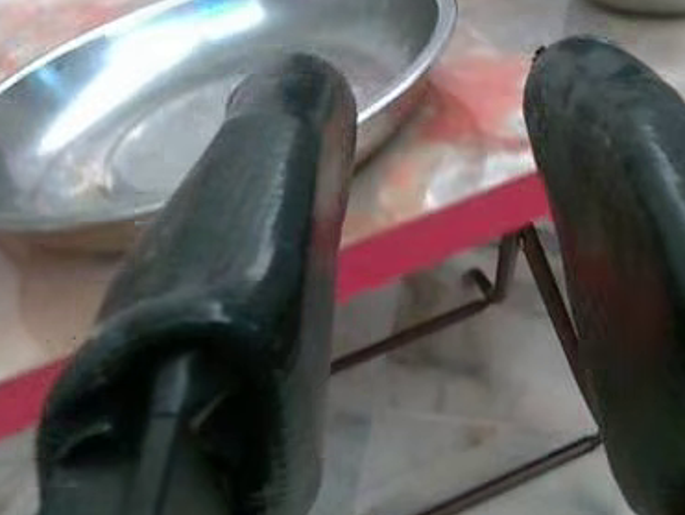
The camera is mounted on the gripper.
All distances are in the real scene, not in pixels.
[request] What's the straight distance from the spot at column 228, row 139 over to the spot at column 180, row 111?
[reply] 233 millimeters.
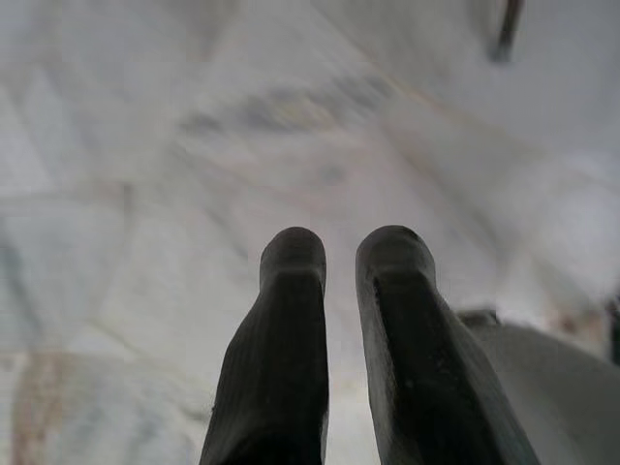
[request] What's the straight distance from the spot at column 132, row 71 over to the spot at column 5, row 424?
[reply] 766 millimeters.
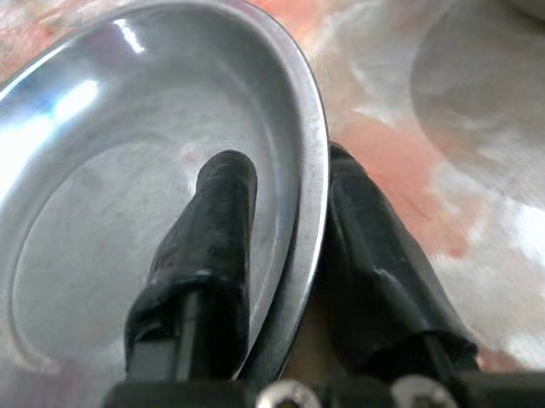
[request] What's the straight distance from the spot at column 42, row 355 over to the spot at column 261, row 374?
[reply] 97 millimeters.
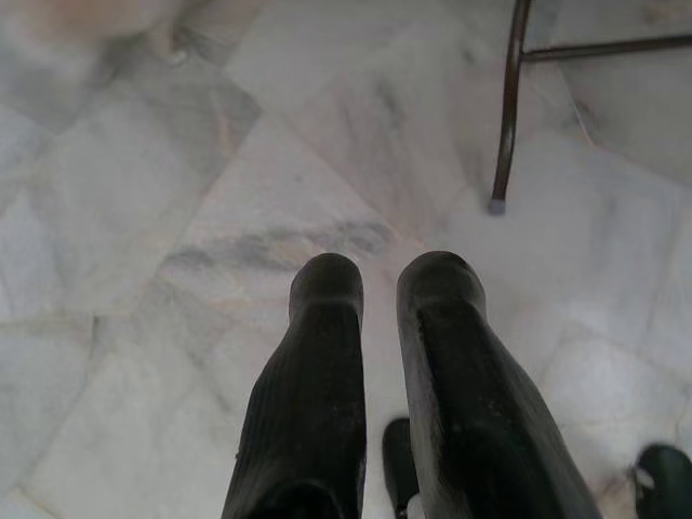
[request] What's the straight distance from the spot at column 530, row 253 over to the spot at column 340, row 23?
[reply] 559 millimeters.
